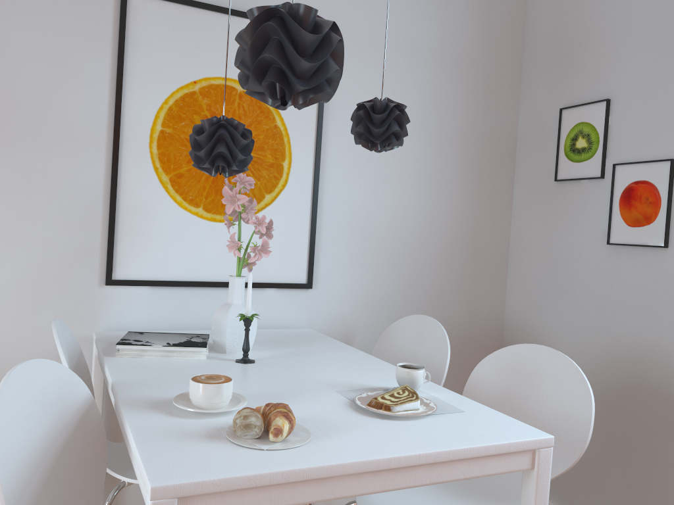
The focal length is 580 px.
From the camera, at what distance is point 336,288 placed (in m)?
2.46

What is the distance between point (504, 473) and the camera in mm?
1191

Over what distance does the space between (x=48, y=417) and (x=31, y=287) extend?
883mm

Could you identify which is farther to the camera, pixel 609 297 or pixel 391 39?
pixel 391 39

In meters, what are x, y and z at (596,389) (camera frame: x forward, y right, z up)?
(2.36, 1.12, -0.58)

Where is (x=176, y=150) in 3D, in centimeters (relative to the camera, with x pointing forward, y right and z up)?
(214, -53, 35)

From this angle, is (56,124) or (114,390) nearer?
(114,390)

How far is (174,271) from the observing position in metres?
2.16

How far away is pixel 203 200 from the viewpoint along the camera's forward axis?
219 centimetres

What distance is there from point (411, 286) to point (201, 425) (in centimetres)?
160

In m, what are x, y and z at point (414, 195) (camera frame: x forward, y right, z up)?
(2.60, 0.42, 0.22)

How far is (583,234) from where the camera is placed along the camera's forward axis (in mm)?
2451

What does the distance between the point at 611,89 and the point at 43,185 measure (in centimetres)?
219

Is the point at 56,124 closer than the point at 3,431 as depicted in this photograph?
No

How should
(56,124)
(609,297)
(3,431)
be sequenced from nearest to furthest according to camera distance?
(3,431)
(56,124)
(609,297)

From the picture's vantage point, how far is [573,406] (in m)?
1.61

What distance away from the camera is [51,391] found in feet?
4.12

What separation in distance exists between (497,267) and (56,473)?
2.18 metres

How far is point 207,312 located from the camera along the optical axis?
2.23 meters

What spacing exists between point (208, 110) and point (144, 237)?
1.74 ft

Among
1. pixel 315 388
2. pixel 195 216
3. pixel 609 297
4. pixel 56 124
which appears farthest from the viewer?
pixel 609 297

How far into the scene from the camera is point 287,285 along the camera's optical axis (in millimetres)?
2345

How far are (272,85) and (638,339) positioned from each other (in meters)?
1.68
